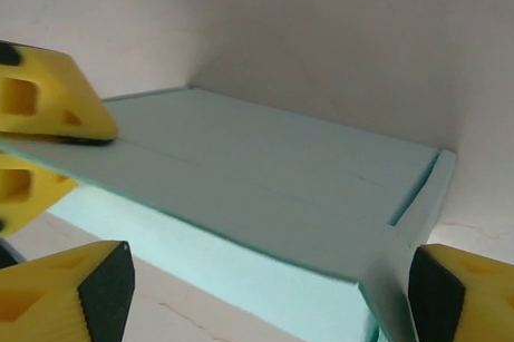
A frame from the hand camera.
fingertips to the box at (x=245, y=184) under 2 cm?
Answer: No.
